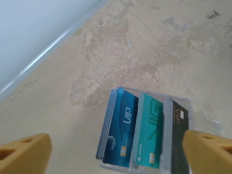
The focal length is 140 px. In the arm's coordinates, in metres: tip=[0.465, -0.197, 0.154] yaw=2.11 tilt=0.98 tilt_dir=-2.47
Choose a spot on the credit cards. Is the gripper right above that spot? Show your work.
Credit cards: at (123, 127)
Spot straight below the gripper: (129, 149)
Offset right in the picture ≈ -0.005 m
Offset up in the picture ≈ 0.026 m
Picture right, in the arm's axes = (cos(yaw), sin(yaw)) = (cos(2.11), sin(2.11)) = (-0.513, 0.858)
Picture up, in the arm's axes = (-sin(yaw), cos(yaw)) = (-0.858, -0.513)
Move = offset right * picture right + offset up * picture up = -0.005 * (-0.513, 0.858) + 0.026 * (-0.858, -0.513) = (-0.020, -0.018) m
Goal = tip + move = (0.465, -0.197) + (-0.020, -0.018) = (0.445, -0.215) m
Distance to move = sqrt((-0.020)^2 + (-0.018)^2) = 0.027 m
Lined up (within 0.02 m)? 0.027 >= 0.02, so no
